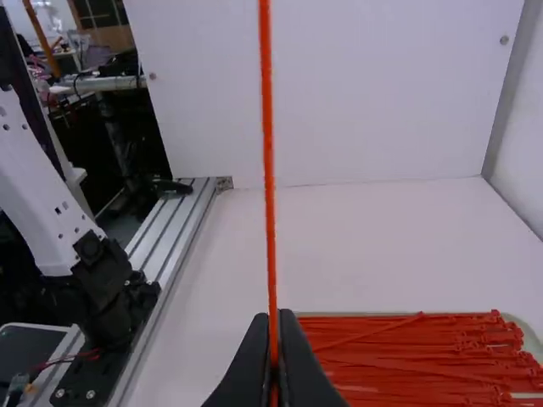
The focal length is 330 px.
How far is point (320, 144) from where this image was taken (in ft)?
2.610

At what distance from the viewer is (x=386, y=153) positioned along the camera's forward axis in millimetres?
793

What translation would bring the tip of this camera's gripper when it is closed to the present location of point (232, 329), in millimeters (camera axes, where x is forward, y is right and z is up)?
(415, -63, -152)

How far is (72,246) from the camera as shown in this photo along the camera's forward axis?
35.8 centimetres

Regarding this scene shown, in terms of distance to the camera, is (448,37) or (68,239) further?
(448,37)

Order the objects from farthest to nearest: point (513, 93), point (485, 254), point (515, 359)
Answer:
point (513, 93), point (485, 254), point (515, 359)

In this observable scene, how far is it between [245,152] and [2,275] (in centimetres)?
109.7

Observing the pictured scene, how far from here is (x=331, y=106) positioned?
744 millimetres

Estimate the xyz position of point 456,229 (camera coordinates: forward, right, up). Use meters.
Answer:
(0.654, 0.364, -0.043)

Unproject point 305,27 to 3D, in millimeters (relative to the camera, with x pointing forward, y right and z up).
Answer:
(663, 67, 361)

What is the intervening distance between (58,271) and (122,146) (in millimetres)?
1893

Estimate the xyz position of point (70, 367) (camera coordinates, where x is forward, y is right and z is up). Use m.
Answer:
(0.428, -0.262, -0.208)

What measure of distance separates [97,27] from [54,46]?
0.617m

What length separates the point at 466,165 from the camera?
2.615 feet

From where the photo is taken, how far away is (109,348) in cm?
44.1

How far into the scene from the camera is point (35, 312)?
1291mm

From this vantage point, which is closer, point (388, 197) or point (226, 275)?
point (226, 275)

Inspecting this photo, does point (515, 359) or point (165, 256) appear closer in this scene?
point (515, 359)

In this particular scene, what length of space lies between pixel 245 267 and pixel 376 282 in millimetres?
234

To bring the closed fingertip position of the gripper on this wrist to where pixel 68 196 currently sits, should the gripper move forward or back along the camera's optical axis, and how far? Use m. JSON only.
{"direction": "forward", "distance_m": 0.267}

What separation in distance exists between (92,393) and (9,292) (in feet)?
3.830

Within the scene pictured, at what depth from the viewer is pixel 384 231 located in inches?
26.36

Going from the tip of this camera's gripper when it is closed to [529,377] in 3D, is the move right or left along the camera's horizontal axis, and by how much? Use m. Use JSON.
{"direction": "right", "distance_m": 0.312}

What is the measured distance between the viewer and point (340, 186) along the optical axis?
0.836m

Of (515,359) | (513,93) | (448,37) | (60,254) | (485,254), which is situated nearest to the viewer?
(60,254)

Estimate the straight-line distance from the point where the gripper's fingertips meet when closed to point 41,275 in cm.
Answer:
37.7

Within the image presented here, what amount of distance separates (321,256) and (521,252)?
352 mm
